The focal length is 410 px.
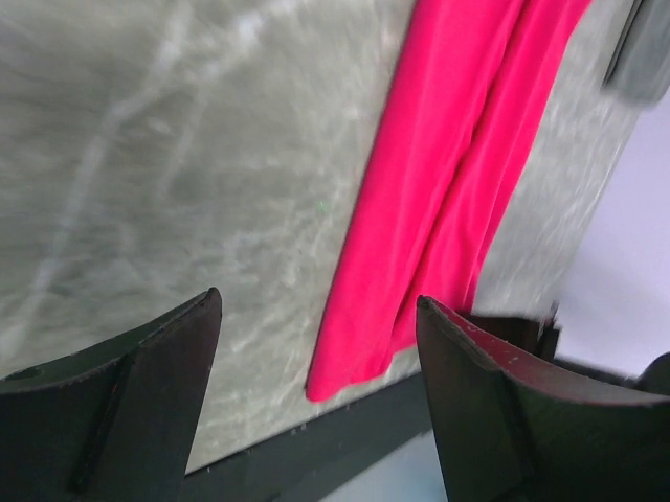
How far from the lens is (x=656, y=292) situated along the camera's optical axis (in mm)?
670

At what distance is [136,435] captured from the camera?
88mm

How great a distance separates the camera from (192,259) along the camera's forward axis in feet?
0.666

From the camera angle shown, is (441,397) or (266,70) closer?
(441,397)

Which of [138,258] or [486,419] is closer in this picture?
[486,419]

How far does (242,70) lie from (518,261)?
456 millimetres

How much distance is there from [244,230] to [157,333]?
0.120m

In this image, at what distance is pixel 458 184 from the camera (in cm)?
32.1

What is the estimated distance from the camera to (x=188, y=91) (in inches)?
6.67

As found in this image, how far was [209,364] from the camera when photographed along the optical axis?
138 millimetres

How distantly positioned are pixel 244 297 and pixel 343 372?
11.9cm

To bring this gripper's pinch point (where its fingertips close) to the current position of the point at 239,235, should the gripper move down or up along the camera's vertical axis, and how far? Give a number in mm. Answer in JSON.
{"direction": "up", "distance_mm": 27}

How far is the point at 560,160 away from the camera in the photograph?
1.590ft

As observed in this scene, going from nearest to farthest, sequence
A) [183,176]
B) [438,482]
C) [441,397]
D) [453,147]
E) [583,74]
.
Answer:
[441,397] → [183,176] → [453,147] → [583,74] → [438,482]

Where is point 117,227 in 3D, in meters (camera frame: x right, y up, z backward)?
(-0.091, 0.011, -0.172)

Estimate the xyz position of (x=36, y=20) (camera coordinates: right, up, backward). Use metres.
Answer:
(-0.095, 0.074, -0.129)

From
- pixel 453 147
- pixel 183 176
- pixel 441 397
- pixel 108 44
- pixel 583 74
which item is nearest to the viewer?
pixel 441 397

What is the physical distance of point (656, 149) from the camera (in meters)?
0.649

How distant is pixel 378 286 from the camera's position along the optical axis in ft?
0.976

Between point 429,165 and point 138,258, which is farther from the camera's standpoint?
point 429,165

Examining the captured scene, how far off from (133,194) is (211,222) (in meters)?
0.040

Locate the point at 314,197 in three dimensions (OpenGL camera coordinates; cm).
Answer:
(-1.1, 3.3, -24.1)

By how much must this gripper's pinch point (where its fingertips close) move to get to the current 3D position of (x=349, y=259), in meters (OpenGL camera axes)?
(0.016, 0.013, -0.126)

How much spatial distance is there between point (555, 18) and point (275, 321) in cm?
29.9

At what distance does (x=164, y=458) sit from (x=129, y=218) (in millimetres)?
108

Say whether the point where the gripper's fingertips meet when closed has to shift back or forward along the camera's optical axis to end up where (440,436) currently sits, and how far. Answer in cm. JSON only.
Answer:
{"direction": "back", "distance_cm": 3.4}

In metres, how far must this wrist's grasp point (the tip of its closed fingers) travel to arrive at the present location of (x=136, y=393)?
0.073
